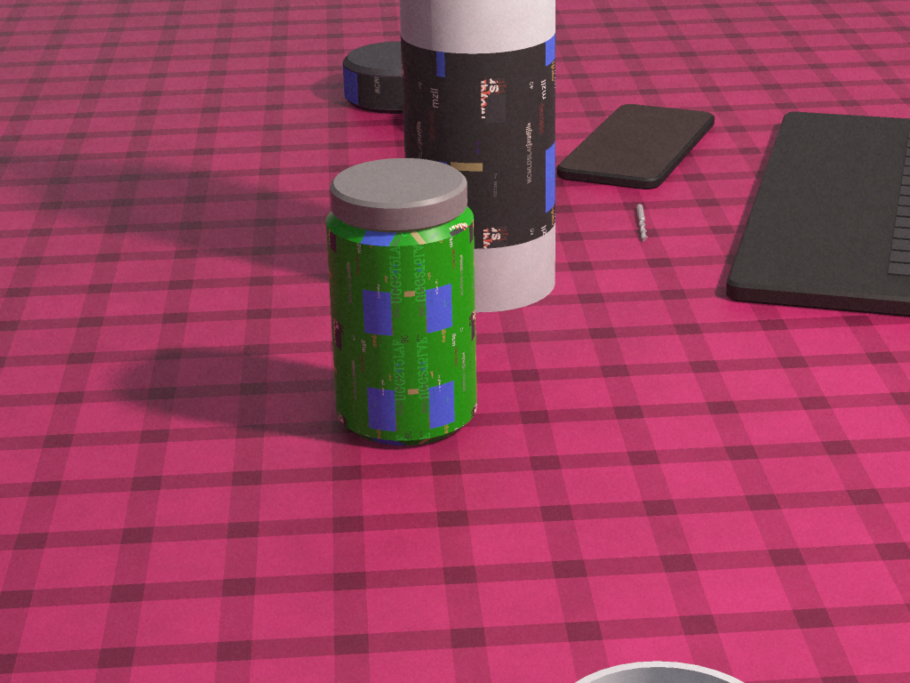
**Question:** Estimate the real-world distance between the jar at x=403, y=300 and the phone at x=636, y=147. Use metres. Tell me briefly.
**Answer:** Approximately 0.46 m.

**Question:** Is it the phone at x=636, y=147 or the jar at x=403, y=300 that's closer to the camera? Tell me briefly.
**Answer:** The jar, it seems.

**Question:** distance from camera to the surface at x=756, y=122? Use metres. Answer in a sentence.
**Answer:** It's roughly 1.37 m from the lens.

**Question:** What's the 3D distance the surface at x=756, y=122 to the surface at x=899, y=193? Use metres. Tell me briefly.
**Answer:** roughly 0.20 m

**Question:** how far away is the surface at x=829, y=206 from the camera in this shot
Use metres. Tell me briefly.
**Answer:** Somewhere near 1.18 m.

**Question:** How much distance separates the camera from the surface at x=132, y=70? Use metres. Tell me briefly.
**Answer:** Maybe 1.53 m.

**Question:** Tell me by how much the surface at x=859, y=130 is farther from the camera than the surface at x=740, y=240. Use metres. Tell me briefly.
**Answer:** By about 0.18 m.

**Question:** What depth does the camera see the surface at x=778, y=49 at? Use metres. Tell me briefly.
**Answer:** Depth: 1.54 m.

